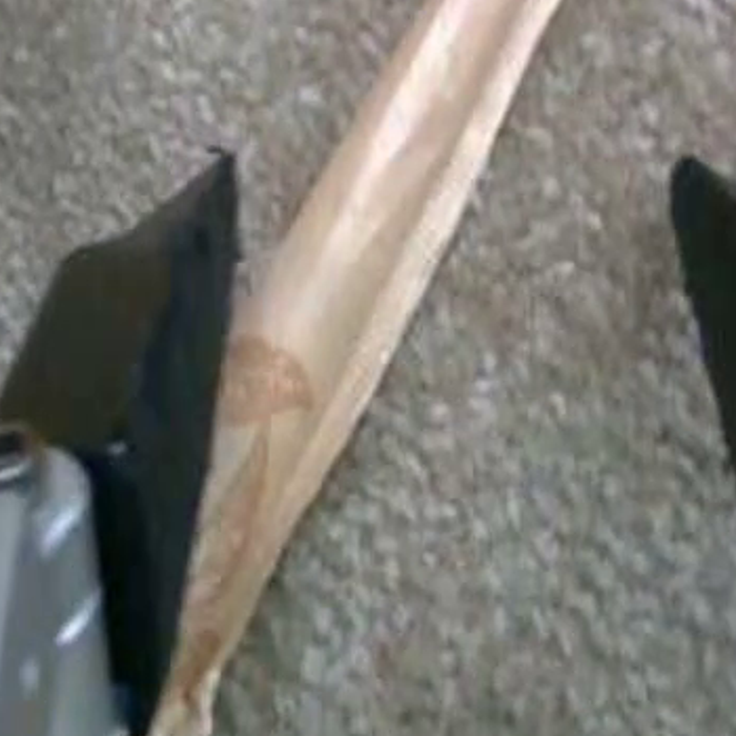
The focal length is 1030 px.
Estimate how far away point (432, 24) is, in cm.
15.5
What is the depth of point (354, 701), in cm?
13.8
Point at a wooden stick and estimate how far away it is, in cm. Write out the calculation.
Pixel: (326, 316)
Edges: (368, 98), (487, 157)
Size in pixels = sqrt((487 - 368)^2 + (157 - 98)^2) = 133 px
True size: about 1.9 cm
Distance from the camera = focal length * true size / size in pixels = 1030 * 1.9 / 133 = 14.7 cm
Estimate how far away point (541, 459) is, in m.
0.139
